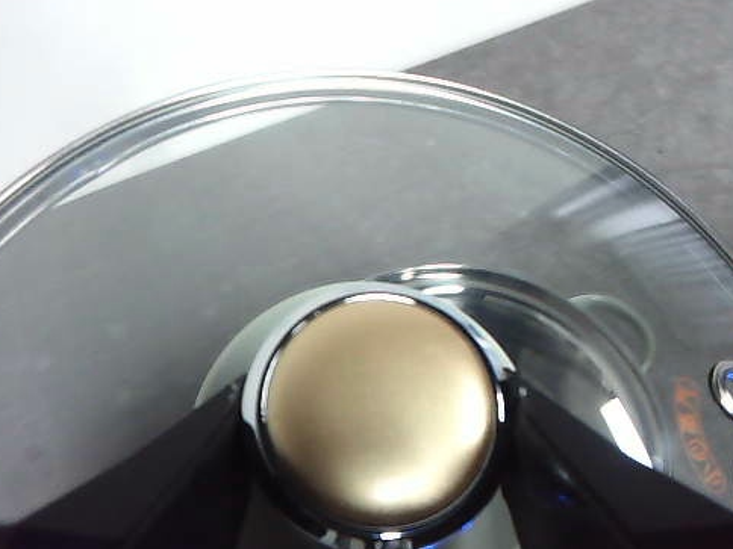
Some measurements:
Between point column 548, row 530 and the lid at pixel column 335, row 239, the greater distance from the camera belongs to the lid at pixel column 335, row 239.
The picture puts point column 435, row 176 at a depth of 72.0 centimeters.
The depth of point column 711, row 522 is 7.3 centimeters.
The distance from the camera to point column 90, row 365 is 56.6 centimeters.
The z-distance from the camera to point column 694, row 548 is 6.5 centimeters.
